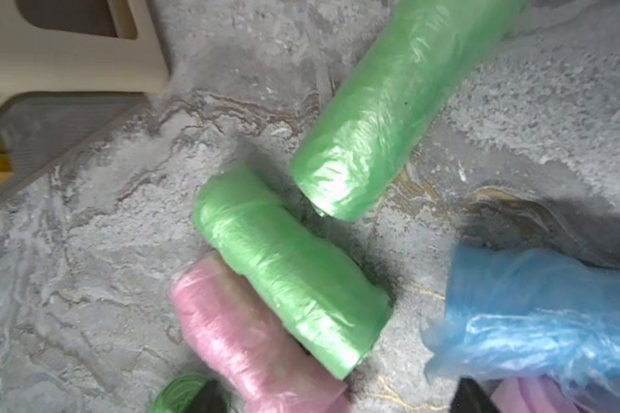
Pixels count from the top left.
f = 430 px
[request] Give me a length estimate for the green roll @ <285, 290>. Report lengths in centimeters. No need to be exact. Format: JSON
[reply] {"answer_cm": 10}
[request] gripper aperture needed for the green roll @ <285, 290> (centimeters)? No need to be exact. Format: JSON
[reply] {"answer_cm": 4}
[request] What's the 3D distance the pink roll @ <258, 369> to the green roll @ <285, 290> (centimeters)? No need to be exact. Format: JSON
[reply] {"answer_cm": 4}
